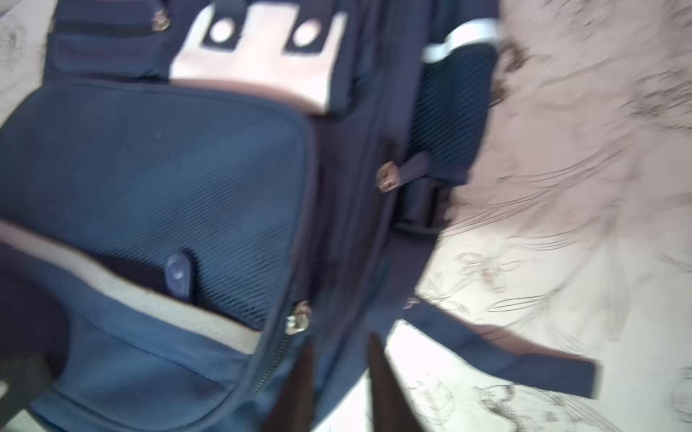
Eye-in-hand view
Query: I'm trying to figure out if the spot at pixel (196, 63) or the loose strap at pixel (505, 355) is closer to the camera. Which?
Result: The spot at pixel (196, 63).
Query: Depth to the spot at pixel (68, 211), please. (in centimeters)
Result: 13.7 cm.
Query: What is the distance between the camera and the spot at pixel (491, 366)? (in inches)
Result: 7.4 in.
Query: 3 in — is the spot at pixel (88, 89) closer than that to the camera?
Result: No.
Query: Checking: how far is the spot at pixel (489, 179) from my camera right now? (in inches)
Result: 7.6 in.
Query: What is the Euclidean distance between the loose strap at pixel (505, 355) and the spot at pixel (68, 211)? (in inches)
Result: 12.0 in.
